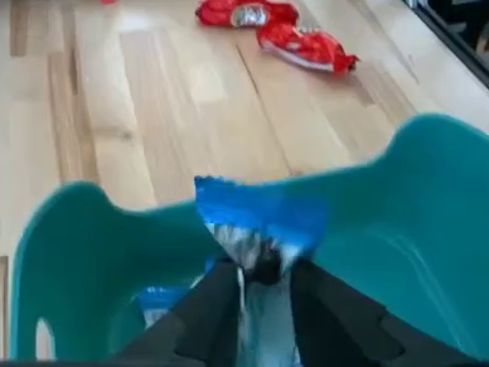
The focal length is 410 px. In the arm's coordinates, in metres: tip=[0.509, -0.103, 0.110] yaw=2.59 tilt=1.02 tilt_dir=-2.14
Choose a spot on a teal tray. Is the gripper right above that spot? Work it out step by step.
Teal tray: pixel (425, 225)
Where the gripper would land: (265, 275)
Offset right in the picture ≈ 0.097 m
Offset up in the picture ≈ 0.073 m
Picture right, in the arm's axes = (cos(yaw), sin(yaw)) = (cos(2.59), sin(2.59)) = (-0.852, 0.524)
Picture up, in the arm's axes = (-sin(yaw), cos(yaw)) = (-0.524, -0.852)
Move = offset right × picture right + offset up × picture up = 0.097 × (-0.852, 0.524) + 0.073 × (-0.524, -0.852) = (-0.121, -0.011) m
New position = tip + move = (0.509, -0.103) + (-0.121, -0.011) = (0.388, -0.114) m
Length of the move = √((-0.121)² + (-0.011)²) = 0.121 m
Lined up (within 0.02 m)? 0.121 ≥ 0.02, so no
